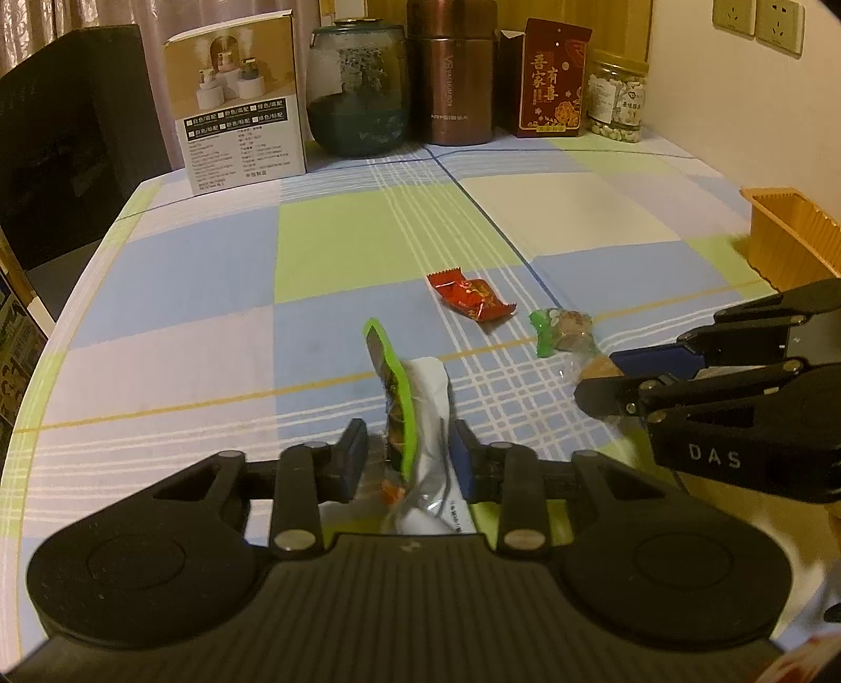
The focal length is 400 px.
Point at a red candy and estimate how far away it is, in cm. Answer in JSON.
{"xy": [471, 297], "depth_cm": 22.5}
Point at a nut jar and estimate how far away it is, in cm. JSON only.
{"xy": [615, 100], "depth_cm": 45.1}
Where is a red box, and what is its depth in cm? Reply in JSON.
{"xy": [552, 79], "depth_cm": 41.4}
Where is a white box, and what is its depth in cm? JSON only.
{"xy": [237, 105], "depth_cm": 32.0}
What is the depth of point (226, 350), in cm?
21.7
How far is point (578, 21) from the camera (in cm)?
43.2
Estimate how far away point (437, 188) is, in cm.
36.2
